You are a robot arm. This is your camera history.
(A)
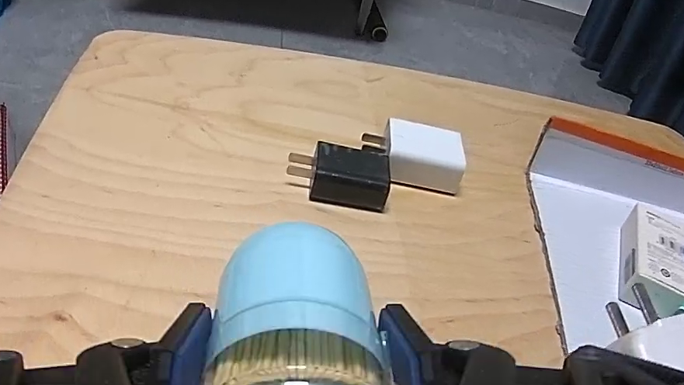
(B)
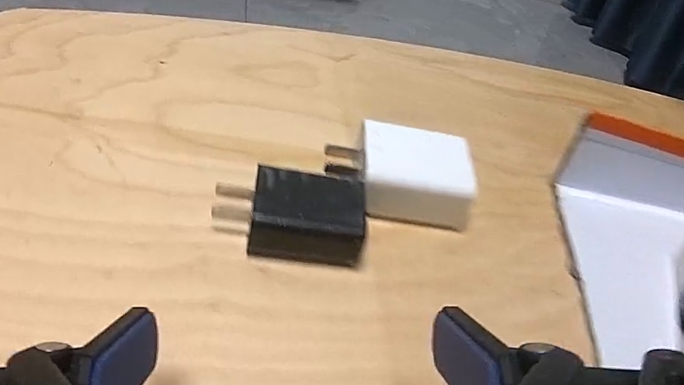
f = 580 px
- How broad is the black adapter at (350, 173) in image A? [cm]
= 3.5
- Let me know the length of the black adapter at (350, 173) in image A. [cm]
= 5.9
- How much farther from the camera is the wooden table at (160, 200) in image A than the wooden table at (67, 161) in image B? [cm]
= 6.9
